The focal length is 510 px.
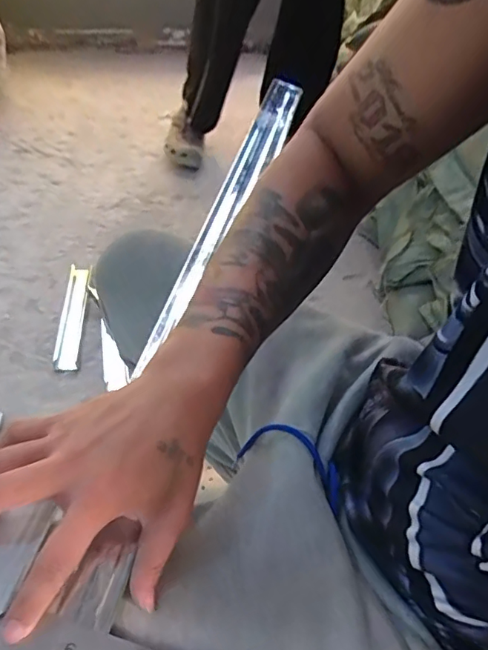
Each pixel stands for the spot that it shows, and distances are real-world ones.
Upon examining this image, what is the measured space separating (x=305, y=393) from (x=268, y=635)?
216 mm

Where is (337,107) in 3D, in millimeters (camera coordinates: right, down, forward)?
(57, -137, 415)

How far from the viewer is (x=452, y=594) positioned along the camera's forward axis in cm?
29.5

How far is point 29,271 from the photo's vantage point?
1194 millimetres

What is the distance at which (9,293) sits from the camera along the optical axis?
1146mm

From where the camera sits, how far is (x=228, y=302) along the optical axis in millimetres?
344

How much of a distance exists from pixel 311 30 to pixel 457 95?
1254 mm

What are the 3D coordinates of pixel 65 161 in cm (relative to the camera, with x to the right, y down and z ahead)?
(-55.9, -46.2, 166.2)

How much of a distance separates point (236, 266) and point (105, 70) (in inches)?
78.66

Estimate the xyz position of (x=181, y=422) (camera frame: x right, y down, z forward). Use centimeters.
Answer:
(-3.7, 5.8, 28.5)

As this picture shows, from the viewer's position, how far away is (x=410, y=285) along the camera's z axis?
3.673ft

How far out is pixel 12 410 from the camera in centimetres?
88.9

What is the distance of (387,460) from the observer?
340mm

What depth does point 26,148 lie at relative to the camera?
159.0 centimetres

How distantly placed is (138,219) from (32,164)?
40.6 cm

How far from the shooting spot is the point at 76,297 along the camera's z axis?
1130mm

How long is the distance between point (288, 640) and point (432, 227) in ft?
2.91

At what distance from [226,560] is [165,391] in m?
0.13
